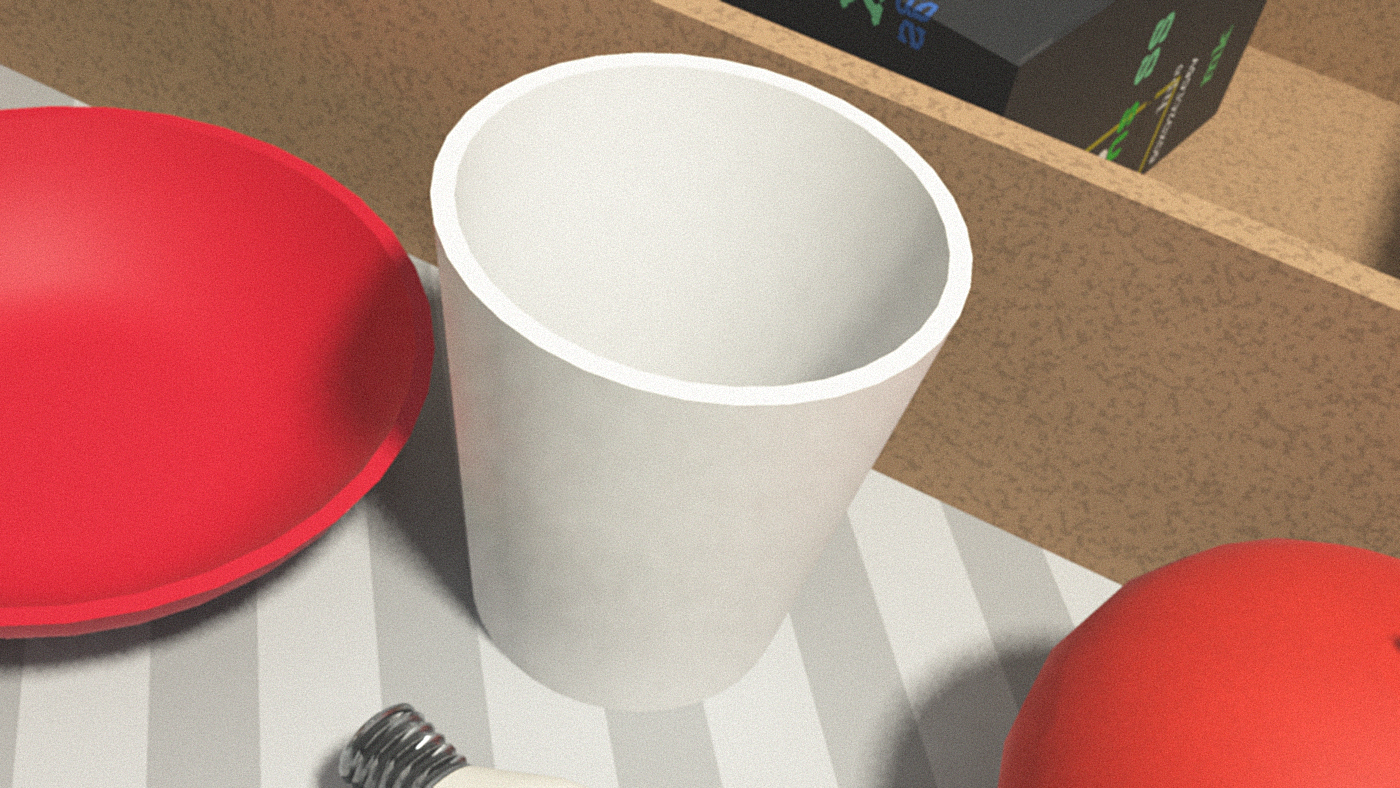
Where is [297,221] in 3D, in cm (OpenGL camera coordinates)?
(-7.1, 3.0, -30.7)

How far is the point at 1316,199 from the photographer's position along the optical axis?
40.0cm

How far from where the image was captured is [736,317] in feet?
0.929

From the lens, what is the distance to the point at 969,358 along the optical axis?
294 millimetres

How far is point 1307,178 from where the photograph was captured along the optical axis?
40.5cm

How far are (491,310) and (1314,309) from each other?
12.5cm

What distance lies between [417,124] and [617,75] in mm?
73

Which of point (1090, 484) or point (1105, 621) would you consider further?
point (1090, 484)

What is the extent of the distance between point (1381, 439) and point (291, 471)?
17.2 cm

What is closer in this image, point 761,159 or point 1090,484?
point 761,159

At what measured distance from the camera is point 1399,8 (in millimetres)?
422

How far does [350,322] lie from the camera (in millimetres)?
299

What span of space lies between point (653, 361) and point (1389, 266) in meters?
0.187

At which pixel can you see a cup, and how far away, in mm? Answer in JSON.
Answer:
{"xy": [690, 279], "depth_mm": 281}

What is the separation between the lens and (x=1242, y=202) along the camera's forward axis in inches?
15.51

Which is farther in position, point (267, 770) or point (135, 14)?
point (135, 14)

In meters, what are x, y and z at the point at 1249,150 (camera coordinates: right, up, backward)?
(0.129, 0.057, -0.410)

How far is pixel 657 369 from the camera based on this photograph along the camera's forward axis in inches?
11.49
